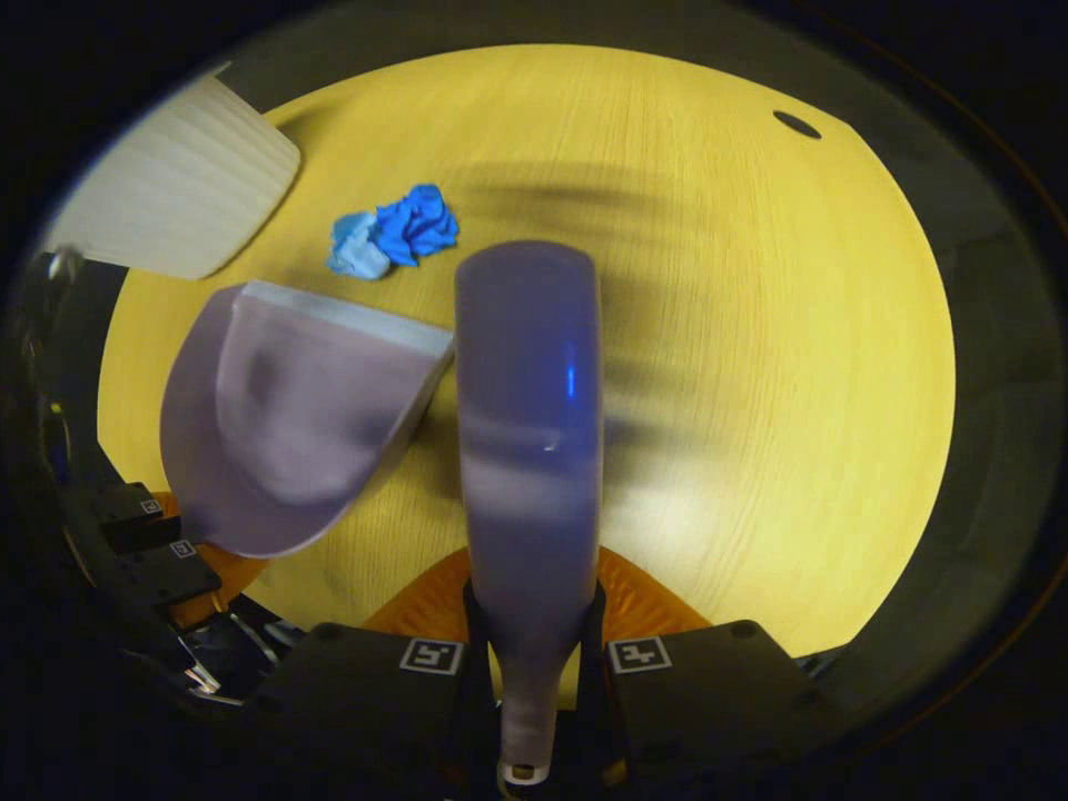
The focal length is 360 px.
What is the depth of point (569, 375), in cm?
7.8
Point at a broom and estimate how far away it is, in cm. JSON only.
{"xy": [526, 423], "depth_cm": 7.8}
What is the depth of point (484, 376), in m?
0.078
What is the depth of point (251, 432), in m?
0.212
